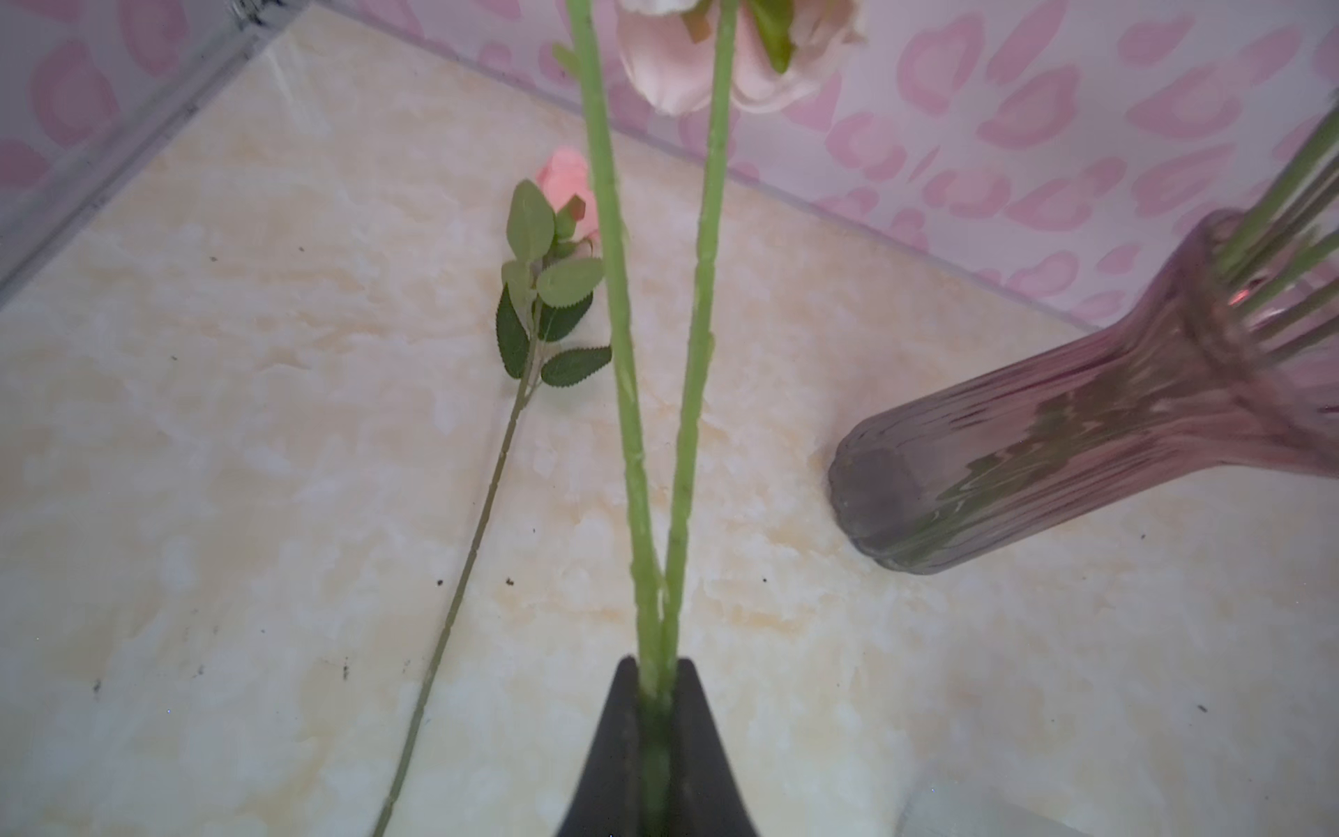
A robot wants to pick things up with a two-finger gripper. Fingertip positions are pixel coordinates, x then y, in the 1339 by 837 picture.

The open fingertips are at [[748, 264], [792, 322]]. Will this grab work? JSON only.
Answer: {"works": false, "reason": "misses"}

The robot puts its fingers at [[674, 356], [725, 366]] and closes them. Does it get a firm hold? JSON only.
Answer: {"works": true}

